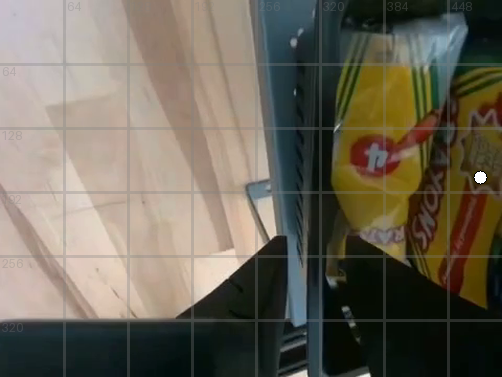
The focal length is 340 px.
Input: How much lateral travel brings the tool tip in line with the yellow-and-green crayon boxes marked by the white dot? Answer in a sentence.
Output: The off-center distance of the yellow-and-green crayon boxes marked by the white dot from the gripper centerline is 41 millimeters to the right.
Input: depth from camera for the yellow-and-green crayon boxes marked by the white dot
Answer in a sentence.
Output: Relative to the camera, the yellow-and-green crayon boxes marked by the white dot sits at a depth of 91 millimeters.
